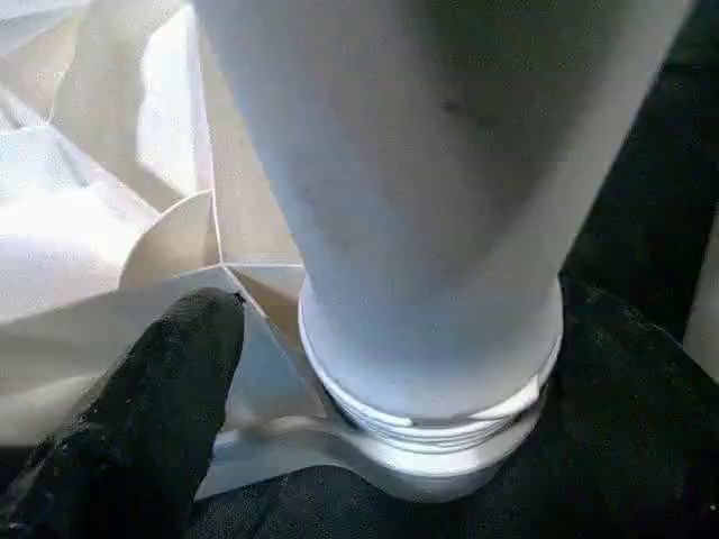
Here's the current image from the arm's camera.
| Euclidean the surface at (610,276)–the surface at (612,224) | 1.3 in |
| the surface at (601,221) distance from the surface at (601,239) | 0.5 in |
| the surface at (610,276) camera distance | 6.9 in |
| the surface at (601,239) observed depth | 7.5 in |
| depth of the surface at (612,224) | 7.7 in |
